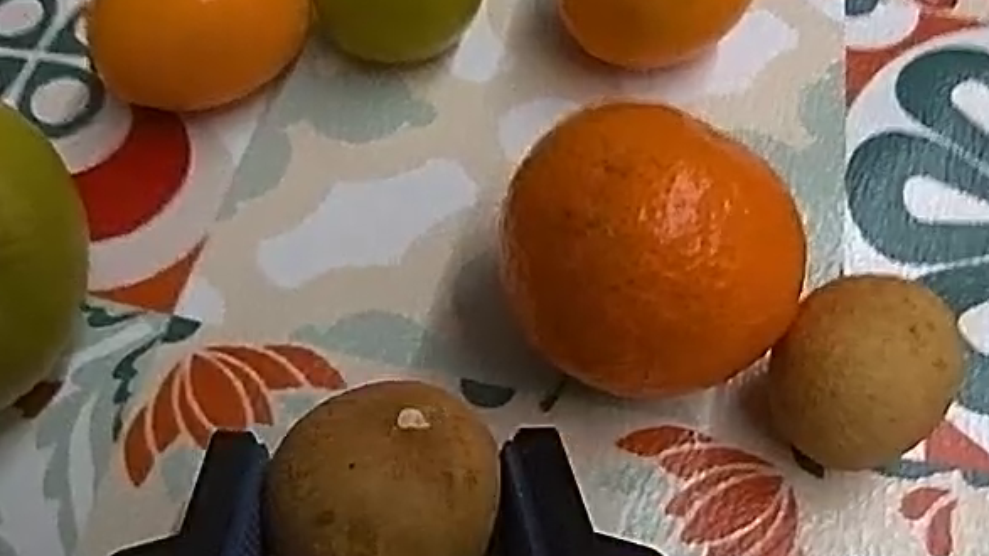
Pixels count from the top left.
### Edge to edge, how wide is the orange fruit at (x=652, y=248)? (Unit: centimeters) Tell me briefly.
In reality, the orange fruit at (x=652, y=248) is 3.8 centimeters wide.

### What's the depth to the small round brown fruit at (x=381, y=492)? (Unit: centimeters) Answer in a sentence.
Along the camera's viewing axis, the small round brown fruit at (x=381, y=492) is 10.3 centimeters out.

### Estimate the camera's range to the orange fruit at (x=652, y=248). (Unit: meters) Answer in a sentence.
The orange fruit at (x=652, y=248) appears at a camera distance of 0.116 meters.

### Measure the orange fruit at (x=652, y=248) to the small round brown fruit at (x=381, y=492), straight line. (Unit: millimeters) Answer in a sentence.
The small round brown fruit at (x=381, y=492) lies at a distance from the orange fruit at (x=652, y=248) of about 41 millimeters.

